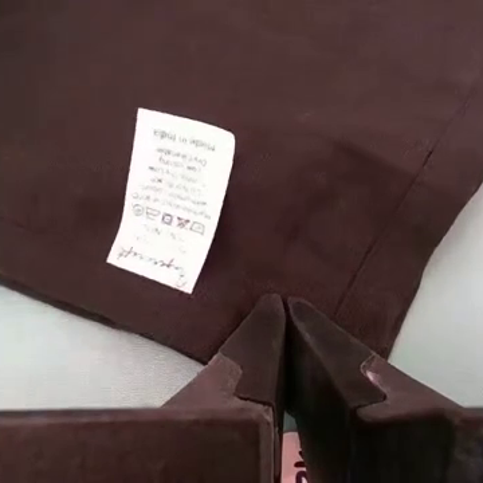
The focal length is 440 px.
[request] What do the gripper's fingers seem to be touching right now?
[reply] The gripper's fingertips are at the edge of a piece of dark brown fabric.
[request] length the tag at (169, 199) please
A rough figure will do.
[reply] 5 cm
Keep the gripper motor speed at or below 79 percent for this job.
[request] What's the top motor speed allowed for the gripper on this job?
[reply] 79 percent
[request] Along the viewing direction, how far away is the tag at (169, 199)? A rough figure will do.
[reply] 13 cm
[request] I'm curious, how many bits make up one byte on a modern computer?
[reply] Eight bits
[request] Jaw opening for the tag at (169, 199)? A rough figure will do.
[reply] 3 cm
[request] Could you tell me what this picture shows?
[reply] A dark gripper reaches toward a dark brown cloth with a white printed label, lying on a pale surface.
